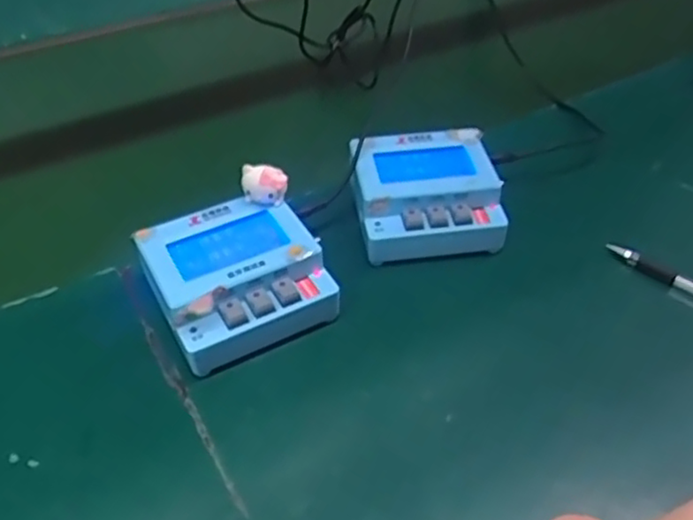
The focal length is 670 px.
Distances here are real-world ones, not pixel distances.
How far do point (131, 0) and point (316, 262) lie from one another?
2.007ft

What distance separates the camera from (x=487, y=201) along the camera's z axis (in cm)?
47.6

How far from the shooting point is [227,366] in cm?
41.6

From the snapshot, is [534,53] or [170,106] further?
[534,53]

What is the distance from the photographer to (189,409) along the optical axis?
0.398 meters

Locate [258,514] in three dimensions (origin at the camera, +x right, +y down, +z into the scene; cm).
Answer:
(-4.6, 13.3, 35.1)

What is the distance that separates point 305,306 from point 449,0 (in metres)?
0.761

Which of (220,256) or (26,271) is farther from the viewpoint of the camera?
(26,271)

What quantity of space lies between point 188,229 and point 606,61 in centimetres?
84.8

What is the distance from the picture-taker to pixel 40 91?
2.181 ft

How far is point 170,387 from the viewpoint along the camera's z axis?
0.409m

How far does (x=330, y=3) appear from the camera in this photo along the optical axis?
0.909 m

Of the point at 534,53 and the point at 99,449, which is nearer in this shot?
the point at 99,449

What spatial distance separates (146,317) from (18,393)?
86 millimetres

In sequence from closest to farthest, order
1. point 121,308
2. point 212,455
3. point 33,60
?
point 212,455 < point 121,308 < point 33,60

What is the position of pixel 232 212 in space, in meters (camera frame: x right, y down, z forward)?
(-0.077, -0.032, 0.454)

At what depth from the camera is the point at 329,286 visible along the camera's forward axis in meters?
0.430

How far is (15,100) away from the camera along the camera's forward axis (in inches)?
26.24

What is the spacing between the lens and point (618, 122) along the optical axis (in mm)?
690

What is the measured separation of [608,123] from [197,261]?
47.5 cm

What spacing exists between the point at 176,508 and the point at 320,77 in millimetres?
453

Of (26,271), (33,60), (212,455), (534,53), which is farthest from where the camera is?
(534,53)

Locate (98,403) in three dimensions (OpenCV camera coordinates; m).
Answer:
(-0.147, 0.085, 0.405)
